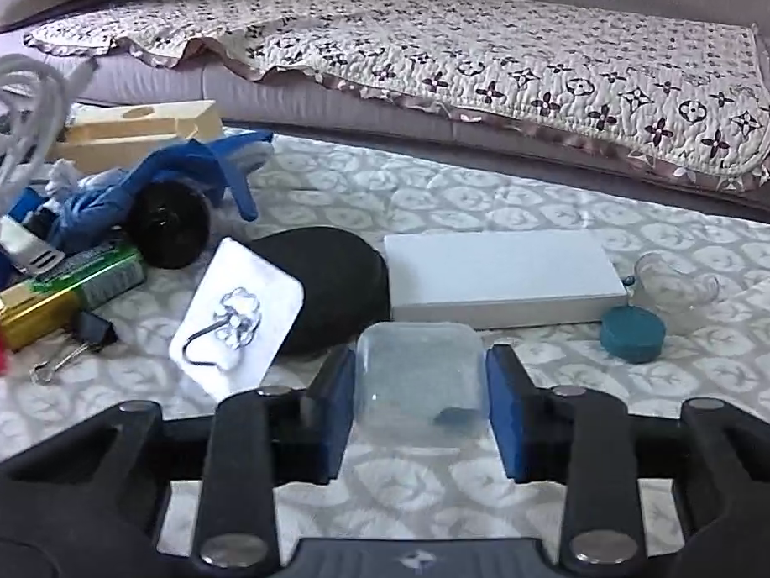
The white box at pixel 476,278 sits 0.231m from the camera.
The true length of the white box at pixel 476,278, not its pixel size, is 0.086m.
